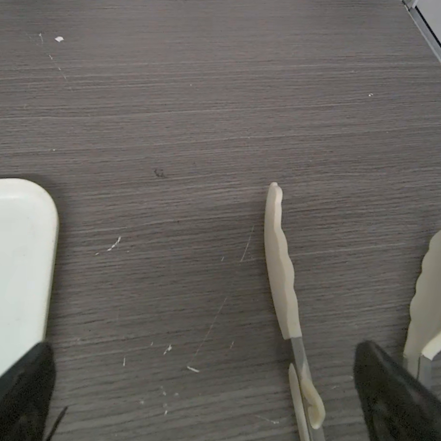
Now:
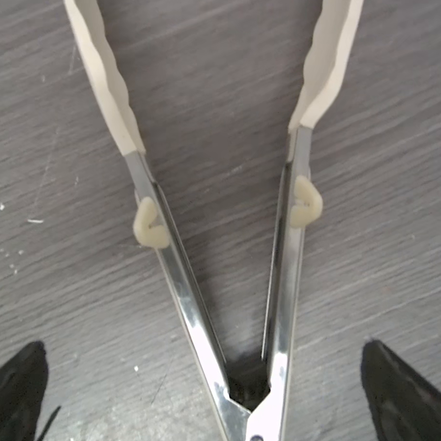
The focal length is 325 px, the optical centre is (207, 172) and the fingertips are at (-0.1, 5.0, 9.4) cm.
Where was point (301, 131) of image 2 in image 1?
[423, 360]
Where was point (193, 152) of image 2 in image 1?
[324, 349]
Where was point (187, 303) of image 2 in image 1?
out of view
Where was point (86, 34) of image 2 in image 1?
[281, 248]
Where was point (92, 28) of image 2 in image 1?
[283, 245]
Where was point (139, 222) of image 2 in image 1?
[299, 398]
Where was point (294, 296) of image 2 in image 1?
out of view
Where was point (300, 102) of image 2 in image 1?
[410, 334]
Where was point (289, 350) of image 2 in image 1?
out of view
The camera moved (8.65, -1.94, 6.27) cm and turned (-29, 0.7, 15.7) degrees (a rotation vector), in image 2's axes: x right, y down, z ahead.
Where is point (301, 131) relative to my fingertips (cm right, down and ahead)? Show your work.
Match in image 1: (423, 360)
Lens distortion: small
With the camera's turn undone = (423, 360) rotated by (29, -0.7, -15.7) degrees = (414, 124)
Parallax in x = 414 - 301 = 113 px
Pixels from centre = 414 - 207 = 207 px
Depth = (focal length · move right - pixels from centre · move ahead) / parallax = (325 · 8.65 - 207 · 6.27) / 113 = (2811.25 - 1297.89) / 113 = 1513.36 / 113 = 13.4 cm
Right of the camera = (x - centre x) · depth / focal length = (301 - 207) · 13.4 / 325 = 3.9 cm
Down from the camera = (y - centre y) · depth / focal length = (131 - 172) · 13.4 / 325 = -1.7 cm
Offset = (right, down, depth) - fingertips = (3.9, -1.7, 13.4) - (-0.1, 5.0, 9.4) = (4.0, -6.7, 4.0) cm
Between the fingers? no
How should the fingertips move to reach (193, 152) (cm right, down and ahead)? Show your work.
Match in image 1: (324, 349)
Lens distortion: small
With the camera's turn undone = (324, 349) rotated by (29, -0.7, -15.7) degrees = (326, 139)
Parallax in x = 326 - 193 = 133 px
Pixels from centre = 326 - 207 = 119 px
Depth = (focal length · move right - pixels from centre · move ahead) / parallax = (325 · 8.65 - 119 · 6.27) / 133 = (2811.25 - 746.13) / 133 = 2065.12 / 133 = 15.5 cm
Right of the camera = (x - centre x) · depth / focal length = (193 - 207) · 15.5 / 325 = -0.7 cm
Down from the camera = (y - centre y) · depth / focal length = (152 - 172) · 15.5 / 325 = -1.0 cm
Offset = (right, down, depth) - fingertips = (-0.7, -1.0, 15.5) - (-0.1, 5.0, 9.4) = (-0.6, -6.0, 6.1) cm
Between the fingers? no
